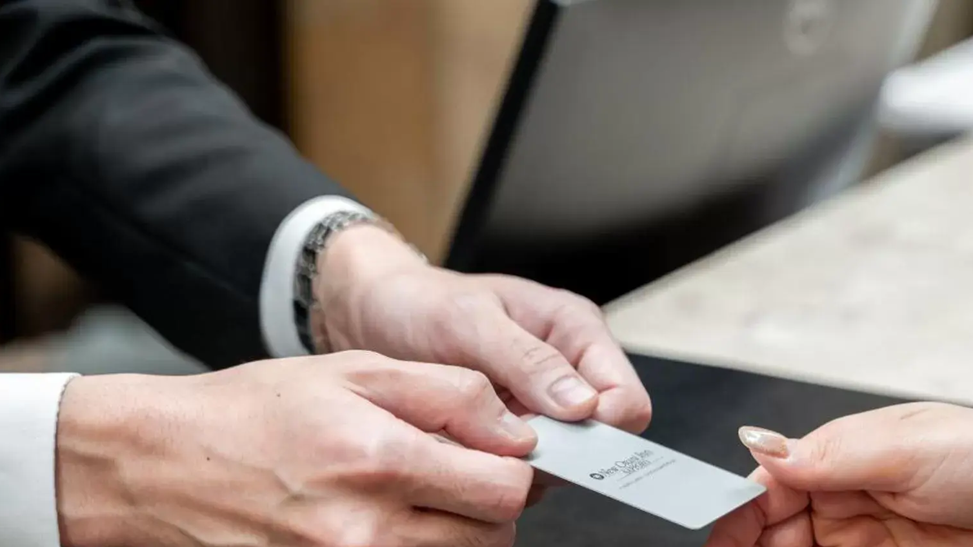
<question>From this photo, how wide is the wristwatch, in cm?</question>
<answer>roughly 4.5 cm</answer>
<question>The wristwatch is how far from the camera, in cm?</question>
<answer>97.9 cm.</answer>
